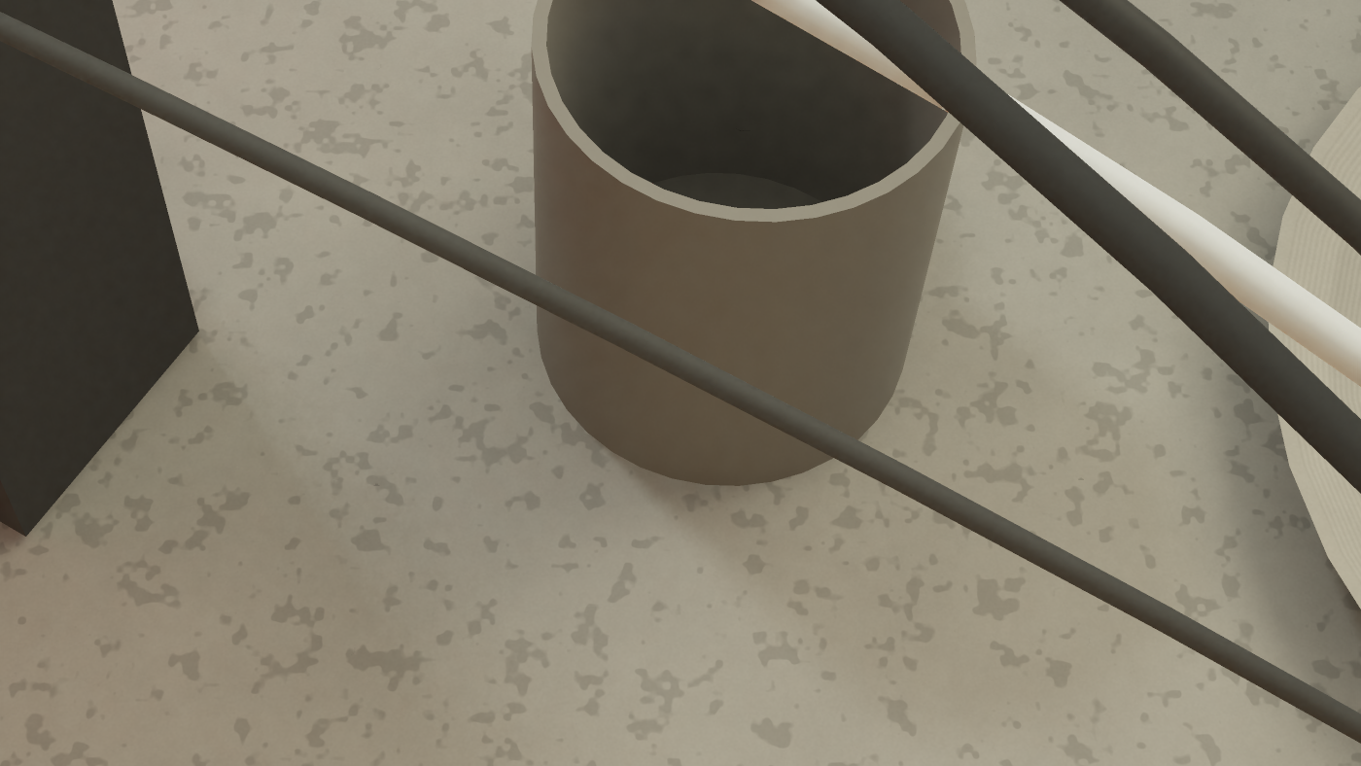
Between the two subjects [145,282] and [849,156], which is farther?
[849,156]

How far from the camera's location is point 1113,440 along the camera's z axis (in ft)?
1.729

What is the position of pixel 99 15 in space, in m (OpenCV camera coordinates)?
(-0.111, -0.070, 0.426)

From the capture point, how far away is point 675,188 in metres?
0.554

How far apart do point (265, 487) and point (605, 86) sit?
0.120m

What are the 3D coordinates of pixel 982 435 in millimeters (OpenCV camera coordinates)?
(71, 12, 526)

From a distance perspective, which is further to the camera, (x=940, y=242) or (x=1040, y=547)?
(x=940, y=242)

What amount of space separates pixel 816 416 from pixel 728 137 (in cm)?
8.4

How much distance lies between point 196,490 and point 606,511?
9.3 cm

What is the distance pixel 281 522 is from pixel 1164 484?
0.669 ft

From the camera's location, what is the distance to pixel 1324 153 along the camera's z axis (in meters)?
0.544

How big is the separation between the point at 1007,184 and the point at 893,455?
0.281 ft

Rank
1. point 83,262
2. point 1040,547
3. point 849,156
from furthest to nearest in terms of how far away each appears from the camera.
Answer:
point 849,156
point 83,262
point 1040,547

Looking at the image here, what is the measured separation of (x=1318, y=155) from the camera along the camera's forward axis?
0.544m

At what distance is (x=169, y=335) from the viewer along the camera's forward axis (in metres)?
0.516

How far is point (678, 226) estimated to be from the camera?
43.1 cm

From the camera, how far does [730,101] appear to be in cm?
53.2

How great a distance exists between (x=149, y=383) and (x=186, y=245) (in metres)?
0.042

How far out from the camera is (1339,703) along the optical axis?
0.868 feet

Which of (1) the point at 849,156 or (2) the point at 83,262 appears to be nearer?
(2) the point at 83,262

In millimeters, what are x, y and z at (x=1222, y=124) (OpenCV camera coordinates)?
(66, -32, 273)

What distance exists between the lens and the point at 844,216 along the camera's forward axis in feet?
1.409

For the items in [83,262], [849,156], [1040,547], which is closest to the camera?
[1040,547]
